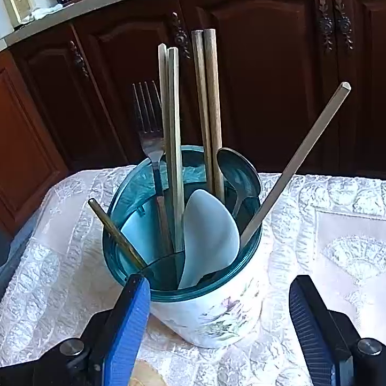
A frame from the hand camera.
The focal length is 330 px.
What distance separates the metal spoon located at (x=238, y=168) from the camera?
Around 22.6 centimetres.
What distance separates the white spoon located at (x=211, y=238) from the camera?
Around 22.2 centimetres.
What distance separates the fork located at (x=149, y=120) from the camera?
Around 26.2 centimetres.
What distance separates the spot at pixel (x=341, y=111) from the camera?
Around 83.7 centimetres.
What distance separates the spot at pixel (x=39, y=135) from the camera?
Around 133.8 centimetres.
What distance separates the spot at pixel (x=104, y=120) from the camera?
Around 120.7 centimetres.
